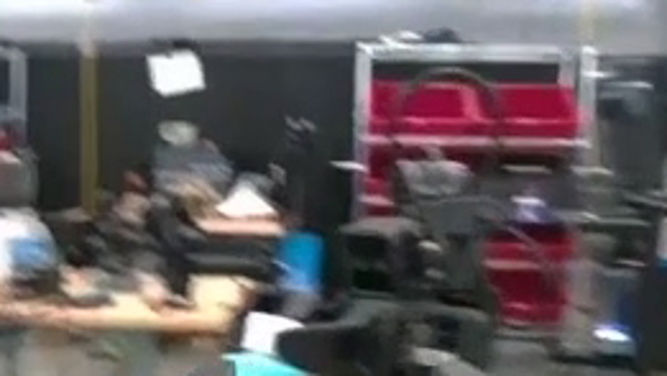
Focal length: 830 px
1. how far away is pixel (333, 78) from the camera in this shot
4.9 m.
2. how far away is pixel (108, 315) from the camera in this shot
2.0 m.
3. how far away is pixel (445, 313) from the camera in this shot
0.5 m.
4. how far away is pixel (131, 287) from the camera in this shot
2.3 m.
5. how far away is pixel (581, 249) from the camera in this shot
4.5 m.
6. how far away is pixel (52, 344) from the camera in this shot
4.0 m.
